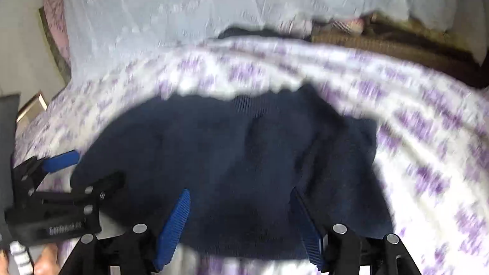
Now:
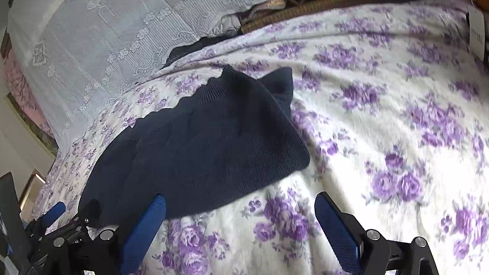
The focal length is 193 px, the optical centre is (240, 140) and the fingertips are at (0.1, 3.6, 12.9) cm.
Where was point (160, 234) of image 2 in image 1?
[187, 264]
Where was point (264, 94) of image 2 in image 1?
[357, 140]
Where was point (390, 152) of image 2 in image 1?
[439, 249]
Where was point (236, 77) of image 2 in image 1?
[320, 102]
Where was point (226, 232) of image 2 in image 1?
out of view
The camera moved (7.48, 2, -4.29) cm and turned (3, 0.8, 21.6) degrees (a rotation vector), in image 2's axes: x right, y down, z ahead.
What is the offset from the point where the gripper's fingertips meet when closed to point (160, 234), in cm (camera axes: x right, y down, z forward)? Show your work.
Match in image 1: (187, 264)
Lens distortion: too large to triangulate
Depth: about 15.6 cm
Right of the camera: about -7.6 cm
Down from the camera: about 8.8 cm
Offset = (right, down, depth) - fingertips = (-7.6, 8.8, 15.6) - (0.1, 3.6, 12.9) = (-7.7, 5.2, 2.7) cm
Would the fingertips close on that exact spot? no
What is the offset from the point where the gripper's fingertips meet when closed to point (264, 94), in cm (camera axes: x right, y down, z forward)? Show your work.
Match in image 1: (357, 140)
Lens distortion: too large to triangulate
Depth: about 19.2 cm
Right of the camera: about 2.4 cm
Down from the camera: about -4.8 cm
Offset = (right, down, depth) - fingertips = (2.4, -4.8, 19.2) - (0.1, 3.6, 12.9) = (2.3, -8.4, 6.3) cm
Would the fingertips close on that exact spot? no
